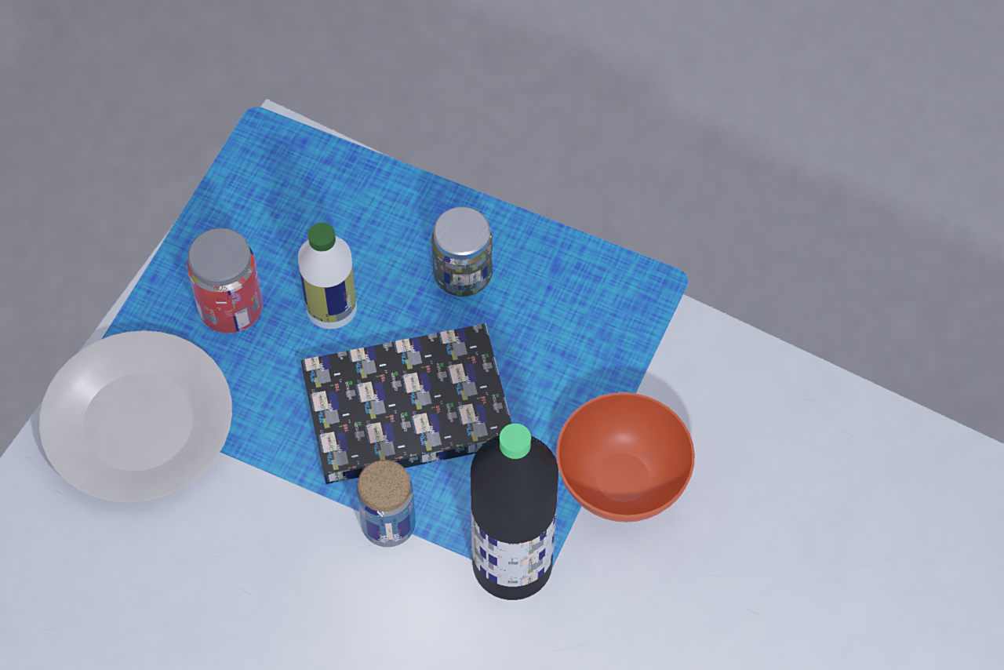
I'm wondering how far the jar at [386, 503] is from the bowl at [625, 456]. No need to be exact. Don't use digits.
Thirty centimetres.
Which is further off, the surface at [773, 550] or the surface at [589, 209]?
The surface at [589, 209].
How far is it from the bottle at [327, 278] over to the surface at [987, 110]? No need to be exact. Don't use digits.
One hundred forty-four centimetres.
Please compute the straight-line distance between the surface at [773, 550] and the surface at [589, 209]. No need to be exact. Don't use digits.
One hundred six centimetres.
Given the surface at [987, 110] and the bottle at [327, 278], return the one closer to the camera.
The bottle at [327, 278].
